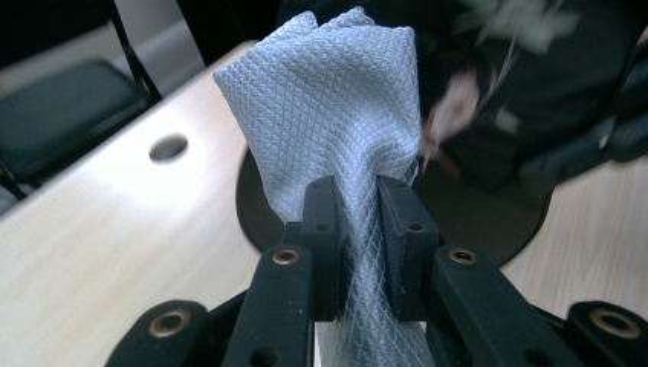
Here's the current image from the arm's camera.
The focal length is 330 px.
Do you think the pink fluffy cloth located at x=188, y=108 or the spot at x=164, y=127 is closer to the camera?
Not in view.
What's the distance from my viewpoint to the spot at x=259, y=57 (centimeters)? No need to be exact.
11 cm.
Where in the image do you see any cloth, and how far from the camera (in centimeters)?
x=329, y=107, 11 cm
